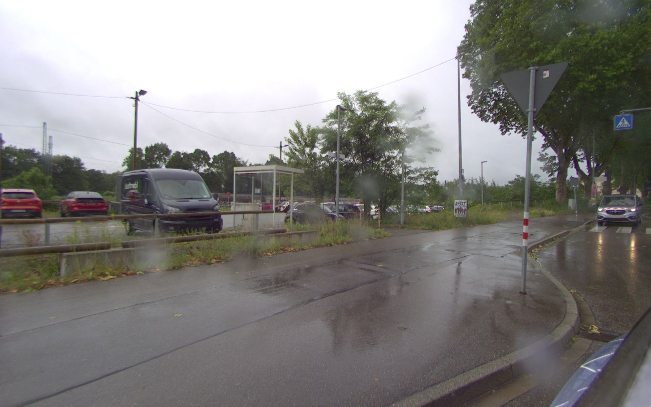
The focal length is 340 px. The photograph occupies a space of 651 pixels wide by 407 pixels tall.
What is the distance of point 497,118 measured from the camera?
125ft

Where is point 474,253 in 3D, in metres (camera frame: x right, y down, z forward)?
(3.74, 1.26, 8.20)

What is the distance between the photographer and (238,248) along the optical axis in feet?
23.5

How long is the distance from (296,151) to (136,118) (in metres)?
14.2

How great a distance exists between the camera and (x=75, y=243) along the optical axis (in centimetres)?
575

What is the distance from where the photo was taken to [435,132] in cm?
1711

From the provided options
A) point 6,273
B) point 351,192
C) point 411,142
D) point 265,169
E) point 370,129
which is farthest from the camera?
point 411,142

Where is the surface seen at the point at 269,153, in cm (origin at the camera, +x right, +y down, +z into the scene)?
(-261, -223, 1695)

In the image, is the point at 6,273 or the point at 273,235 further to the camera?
the point at 273,235

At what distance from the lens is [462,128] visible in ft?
55.3

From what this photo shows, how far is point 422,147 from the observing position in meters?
19.1

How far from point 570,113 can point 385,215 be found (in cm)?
2651

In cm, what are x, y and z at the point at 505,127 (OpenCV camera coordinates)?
(2050, -771, 3755)

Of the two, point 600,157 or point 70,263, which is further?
point 600,157

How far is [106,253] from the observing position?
572cm

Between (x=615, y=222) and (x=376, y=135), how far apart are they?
1645 centimetres

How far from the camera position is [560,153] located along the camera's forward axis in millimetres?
33245

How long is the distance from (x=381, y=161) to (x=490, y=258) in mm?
11618

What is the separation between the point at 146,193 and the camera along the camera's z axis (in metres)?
11.4

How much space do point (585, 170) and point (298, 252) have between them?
45640mm

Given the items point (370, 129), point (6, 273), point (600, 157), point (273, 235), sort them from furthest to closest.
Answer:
point (600, 157)
point (370, 129)
point (273, 235)
point (6, 273)

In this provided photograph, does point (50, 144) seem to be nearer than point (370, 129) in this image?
No

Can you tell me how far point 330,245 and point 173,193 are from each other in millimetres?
6617
